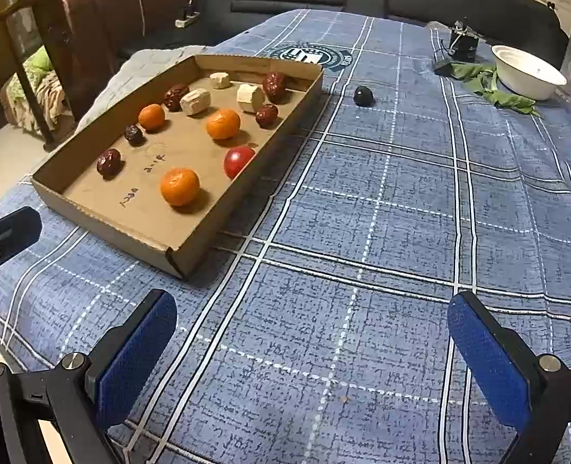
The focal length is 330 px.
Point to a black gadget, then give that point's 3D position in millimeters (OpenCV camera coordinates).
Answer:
[463, 45], at (321, -333, 455)

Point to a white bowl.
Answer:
(527, 71)

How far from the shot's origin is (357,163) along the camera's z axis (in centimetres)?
29.3

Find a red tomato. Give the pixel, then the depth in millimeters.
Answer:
[238, 160], 261 millimeters

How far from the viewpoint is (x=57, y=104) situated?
1334 millimetres

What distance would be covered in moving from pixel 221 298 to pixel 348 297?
0.081m

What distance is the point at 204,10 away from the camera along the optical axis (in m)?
1.398

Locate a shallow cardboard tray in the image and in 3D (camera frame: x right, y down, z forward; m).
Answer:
(116,210), at (-0.148, -0.015, 0.257)

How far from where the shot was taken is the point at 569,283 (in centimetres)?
19.0

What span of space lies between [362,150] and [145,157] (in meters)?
0.217

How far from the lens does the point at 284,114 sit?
0.347 metres

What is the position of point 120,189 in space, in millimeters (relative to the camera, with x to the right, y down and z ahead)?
(-153, -36, 273)

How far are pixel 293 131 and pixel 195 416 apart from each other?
0.272 meters

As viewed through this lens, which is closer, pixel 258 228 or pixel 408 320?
pixel 408 320

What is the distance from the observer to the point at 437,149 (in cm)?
30.5

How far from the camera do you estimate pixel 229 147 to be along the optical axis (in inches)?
12.10

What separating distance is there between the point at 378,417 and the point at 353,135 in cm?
26.4

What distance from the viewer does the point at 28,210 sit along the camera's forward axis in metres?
0.120

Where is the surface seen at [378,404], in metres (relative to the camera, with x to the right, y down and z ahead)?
(0.049, 0.097, 0.157)

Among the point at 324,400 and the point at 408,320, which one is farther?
the point at 408,320

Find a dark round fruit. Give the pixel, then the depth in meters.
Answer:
[363, 95], 0.353 meters

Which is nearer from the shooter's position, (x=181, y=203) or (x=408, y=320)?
(x=408, y=320)
